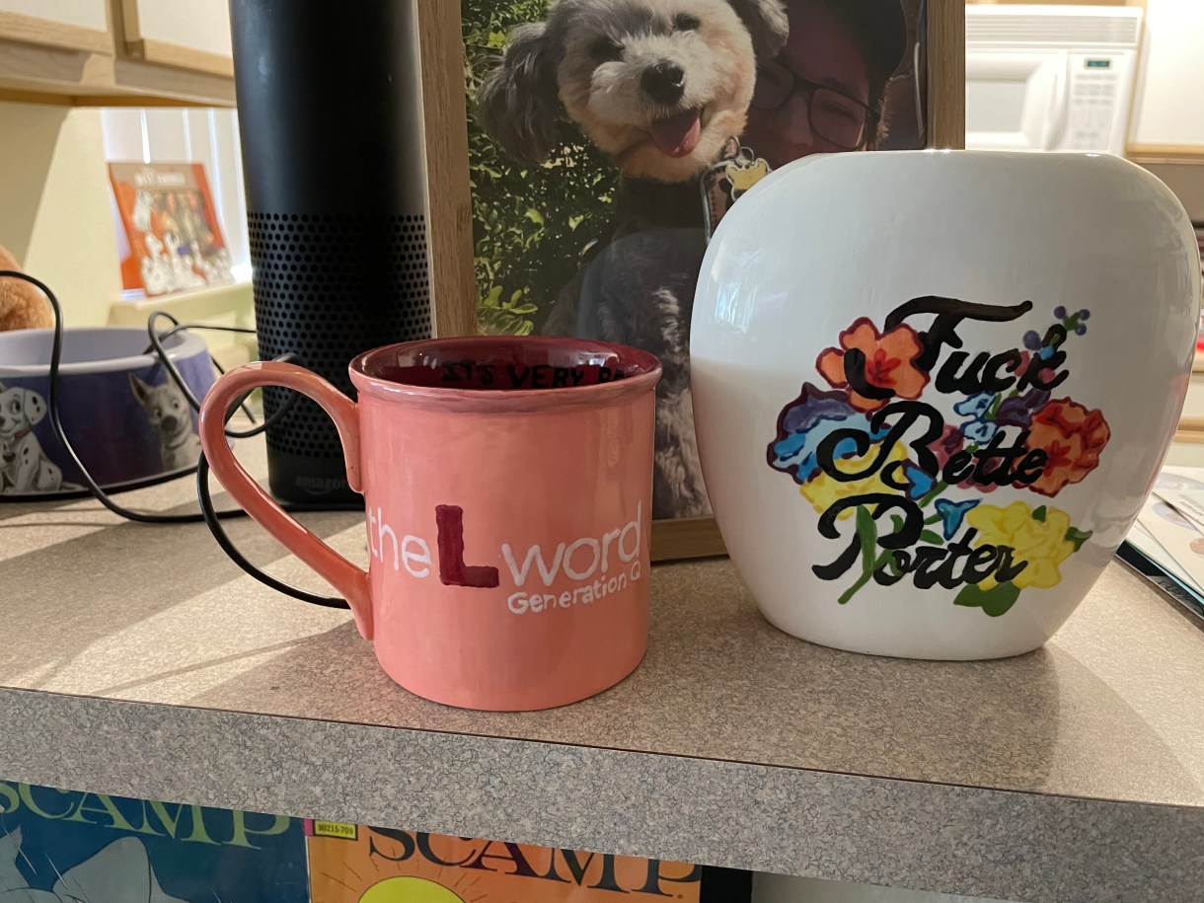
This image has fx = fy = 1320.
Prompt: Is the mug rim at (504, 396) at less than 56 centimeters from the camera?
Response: yes

